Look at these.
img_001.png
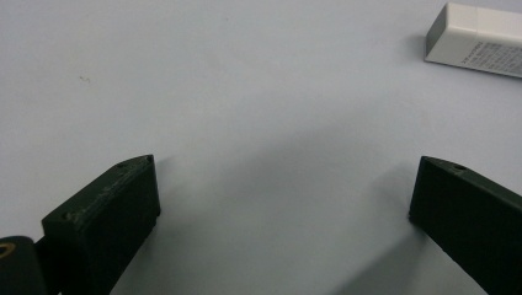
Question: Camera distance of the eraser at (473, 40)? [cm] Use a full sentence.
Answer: From the viewpoint of this photo, the eraser at (473, 40) is 11.6 centimetres away.

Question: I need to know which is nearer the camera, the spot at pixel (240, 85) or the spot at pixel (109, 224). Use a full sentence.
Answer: Measured from the camera, the closer of the spot at pixel (240, 85) and the spot at pixel (109, 224) is the spot at pixel (109, 224).

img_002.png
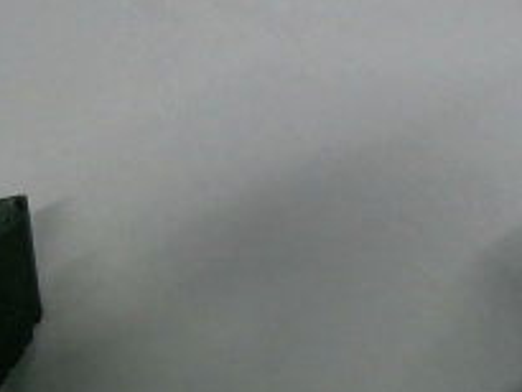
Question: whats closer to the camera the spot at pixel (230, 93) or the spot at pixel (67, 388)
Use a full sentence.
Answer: Of the spot at pixel (230, 93) and the spot at pixel (67, 388), nearest the camera position is the spot at pixel (67, 388).

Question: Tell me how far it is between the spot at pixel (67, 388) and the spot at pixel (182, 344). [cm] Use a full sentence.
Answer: The real-world distance between the spot at pixel (67, 388) and the spot at pixel (182, 344) is approximately 2.1 centimetres.

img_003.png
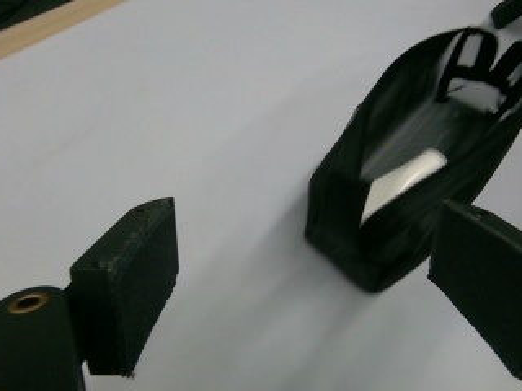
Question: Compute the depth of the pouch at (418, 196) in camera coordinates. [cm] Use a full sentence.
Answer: From the lens, the pouch at (418, 196) is about 16.4 centimetres away.

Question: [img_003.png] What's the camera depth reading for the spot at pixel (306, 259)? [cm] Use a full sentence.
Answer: The camera sees the spot at pixel (306, 259) at a depth of 22.0 centimetres.

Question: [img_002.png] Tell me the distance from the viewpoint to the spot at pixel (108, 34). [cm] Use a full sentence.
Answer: The spot at pixel (108, 34) appears at a camera distance of 13.0 centimetres.

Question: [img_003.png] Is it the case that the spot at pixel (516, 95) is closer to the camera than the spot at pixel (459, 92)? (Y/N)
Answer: Y.

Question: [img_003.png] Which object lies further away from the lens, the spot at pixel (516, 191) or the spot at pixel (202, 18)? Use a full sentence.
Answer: From the camera's viewpoint, the farther of the spot at pixel (516, 191) and the spot at pixel (202, 18) is the spot at pixel (202, 18).

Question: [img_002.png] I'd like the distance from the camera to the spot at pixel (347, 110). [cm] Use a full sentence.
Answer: The z-distance from the camera to the spot at pixel (347, 110) is 12.1 centimetres.

